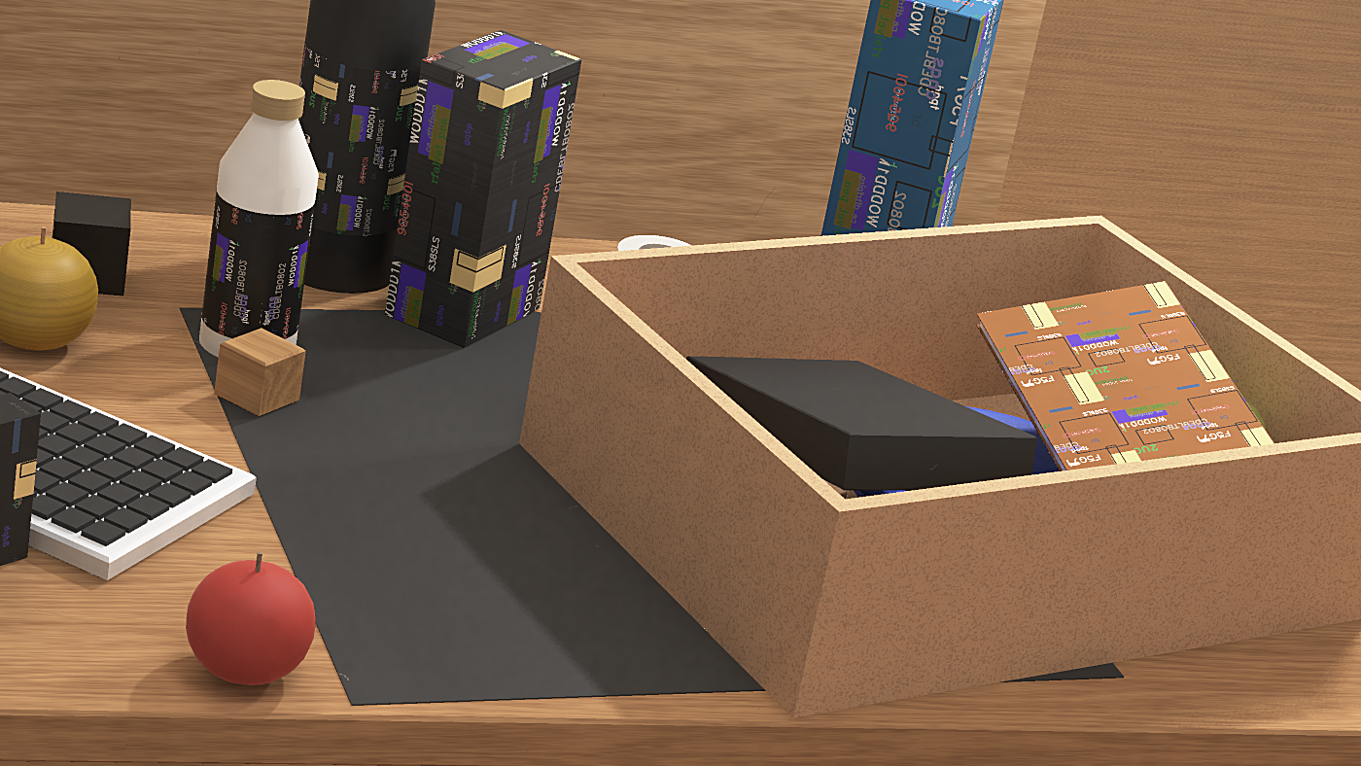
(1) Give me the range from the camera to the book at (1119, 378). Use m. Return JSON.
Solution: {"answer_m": 1.74}
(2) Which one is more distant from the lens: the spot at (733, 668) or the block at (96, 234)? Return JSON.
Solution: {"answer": "block at (96, 234)"}
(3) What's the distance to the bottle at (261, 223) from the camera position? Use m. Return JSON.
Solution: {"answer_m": 1.75}
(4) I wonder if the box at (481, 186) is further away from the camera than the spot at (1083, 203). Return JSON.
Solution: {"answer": false}
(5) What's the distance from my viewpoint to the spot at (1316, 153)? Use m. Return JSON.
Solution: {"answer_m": 5.36}
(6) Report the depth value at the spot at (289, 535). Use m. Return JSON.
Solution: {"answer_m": 1.62}
